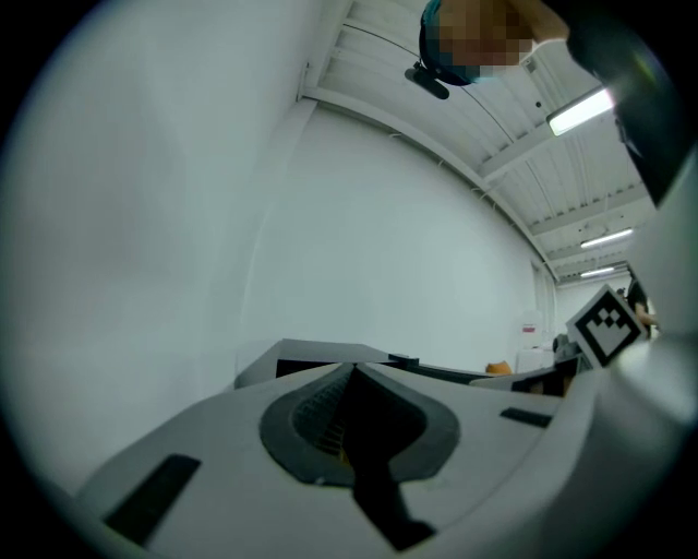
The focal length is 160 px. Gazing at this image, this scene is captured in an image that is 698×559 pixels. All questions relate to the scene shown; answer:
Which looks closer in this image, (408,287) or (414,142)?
(408,287)

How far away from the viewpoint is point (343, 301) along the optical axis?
2.632 ft

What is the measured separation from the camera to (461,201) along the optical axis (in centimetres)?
150.3

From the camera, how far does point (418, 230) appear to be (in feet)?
3.667

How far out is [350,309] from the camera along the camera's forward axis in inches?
31.91

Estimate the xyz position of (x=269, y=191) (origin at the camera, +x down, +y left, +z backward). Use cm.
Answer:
(-44.1, 40.6, -71.5)

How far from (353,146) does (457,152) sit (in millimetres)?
1387

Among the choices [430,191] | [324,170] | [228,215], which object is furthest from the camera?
[430,191]

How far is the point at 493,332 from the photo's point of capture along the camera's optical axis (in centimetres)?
130.3

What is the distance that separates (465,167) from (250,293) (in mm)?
2397

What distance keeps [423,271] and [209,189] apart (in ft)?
3.933

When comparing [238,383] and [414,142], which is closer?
[238,383]

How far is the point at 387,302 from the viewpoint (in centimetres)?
90.3

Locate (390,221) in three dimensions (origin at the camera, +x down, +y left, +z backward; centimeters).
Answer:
(-38.8, -26.0, -103.4)

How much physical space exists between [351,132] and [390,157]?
1.285 ft

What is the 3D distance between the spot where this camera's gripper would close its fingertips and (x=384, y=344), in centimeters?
81.4

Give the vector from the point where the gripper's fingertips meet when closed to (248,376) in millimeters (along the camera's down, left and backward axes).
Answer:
(340, 430, -443)

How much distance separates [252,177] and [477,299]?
1.862 metres

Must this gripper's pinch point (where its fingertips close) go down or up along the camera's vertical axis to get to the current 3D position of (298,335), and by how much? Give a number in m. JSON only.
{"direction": "down", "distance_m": 0.193}

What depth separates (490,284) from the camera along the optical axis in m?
1.410

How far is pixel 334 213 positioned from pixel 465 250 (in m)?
1.219

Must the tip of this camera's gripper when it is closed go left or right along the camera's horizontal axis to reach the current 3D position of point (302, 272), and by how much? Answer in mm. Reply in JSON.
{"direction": "left", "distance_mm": 236}

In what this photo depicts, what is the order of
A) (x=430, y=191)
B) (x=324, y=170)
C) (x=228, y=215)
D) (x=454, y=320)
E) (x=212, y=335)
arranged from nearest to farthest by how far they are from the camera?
1. (x=212, y=335)
2. (x=228, y=215)
3. (x=324, y=170)
4. (x=454, y=320)
5. (x=430, y=191)

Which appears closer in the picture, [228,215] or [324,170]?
[228,215]

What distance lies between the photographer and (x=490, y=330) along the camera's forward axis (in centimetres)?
128.3

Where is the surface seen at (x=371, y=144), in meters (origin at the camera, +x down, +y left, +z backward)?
(-1.133, -0.166, -1.145)

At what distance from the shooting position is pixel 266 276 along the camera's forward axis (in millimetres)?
680
